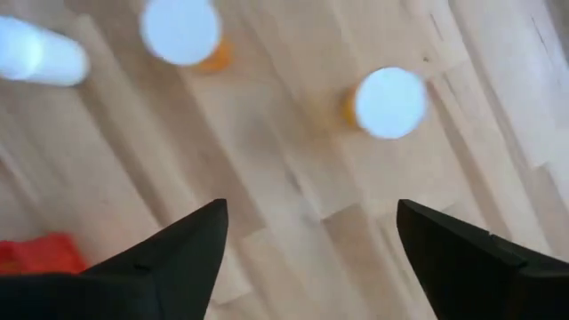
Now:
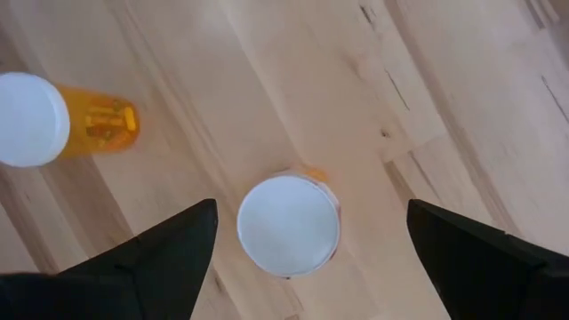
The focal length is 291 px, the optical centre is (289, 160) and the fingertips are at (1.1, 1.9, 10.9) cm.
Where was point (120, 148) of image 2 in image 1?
[212, 71]
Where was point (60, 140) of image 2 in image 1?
[211, 46]
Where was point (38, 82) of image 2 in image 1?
out of view
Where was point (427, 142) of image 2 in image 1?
[456, 66]
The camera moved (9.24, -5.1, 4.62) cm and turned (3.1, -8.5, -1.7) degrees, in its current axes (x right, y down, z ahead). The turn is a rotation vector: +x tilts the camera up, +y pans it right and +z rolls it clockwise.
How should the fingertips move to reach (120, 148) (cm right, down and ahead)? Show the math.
Match in image 1: (212, 71)
Lens distortion: small
With the camera's turn undone = (212, 71) rotated by (-3.1, 8.5, 1.7) degrees = (260, 89)
Shift in x = 260 − 120 = 140 px
Pixels from centre = 260 − 289 = -29 px
Depth = (focal length × move right − pixels from centre × move ahead) / shift = (291 × 9.24 − (-29) × 4.62) / 140 = (2688.84 − (-133.98)) / 140 = 2822.82 / 140 = 20.2 cm
Right of the camera = (x − centre x) × depth / focal length = (120 − 289) × 20.2 / 291 = -11.7 cm
Down from the camera = (y − centre y) × depth / focal length = (148 − 160) × 20.2 / 291 = -0.8 cm
Offset = (right, down, depth) − fingertips = (-11.7, -0.8, 20.2) − (1.1, 1.9, 10.9) = (-12.8, -2.7, 9.3) cm
Would the fingertips close on that exact spot? no
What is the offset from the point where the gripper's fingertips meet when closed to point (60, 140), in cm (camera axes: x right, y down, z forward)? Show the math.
Match in image 1: (211, 46)
Lens distortion: small
With the camera's turn undone = (211, 46) rotated by (-3.1, 8.5, 1.7) degrees = (260, 65)
Shift in x = 260 − 60 = 200 px
Pixels from centre = 260 − 289 = -29 px
Depth = (focal length × move right − pixels from centre × move ahead) / shift = (291 × 9.24 − (-29) × 4.62) / 200 = (2688.84 − (-133.98)) / 200 = 2822.82 / 200 = 14.1 cm
Right of the camera ≈ -11.3 cm
Down from the camera ≈ -1.0 cm
Offset = (right, down, depth) − fingertips = (-11.3, -1.0, 14.1) − (1.1, 1.9, 10.9) = (-12.4, -2.9, 3.2) cm
Would the fingertips close on that exact spot? no
